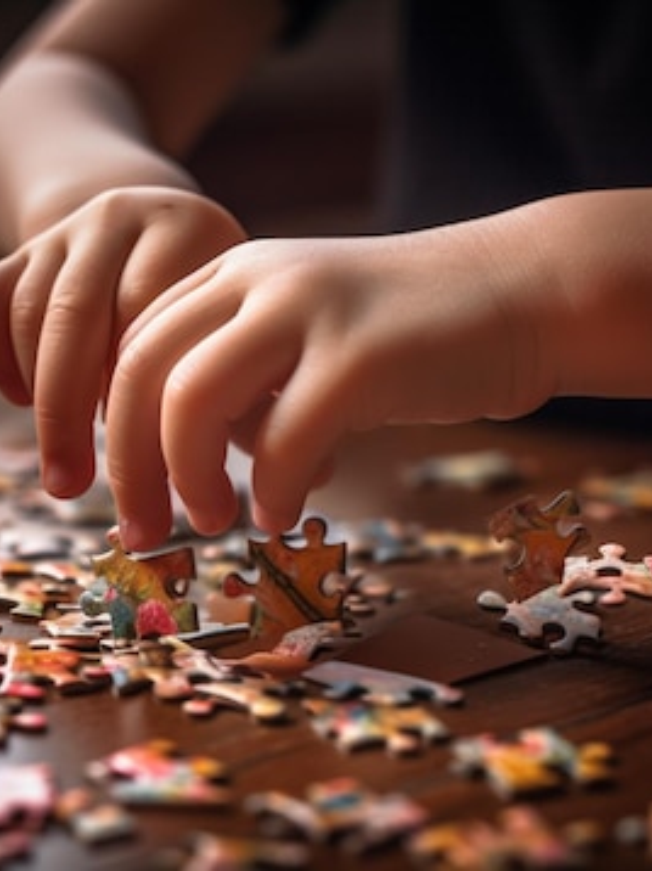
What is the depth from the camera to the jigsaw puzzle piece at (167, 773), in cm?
46.4
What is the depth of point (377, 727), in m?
0.483
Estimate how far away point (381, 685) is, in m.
0.502
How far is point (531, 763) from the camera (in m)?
0.468
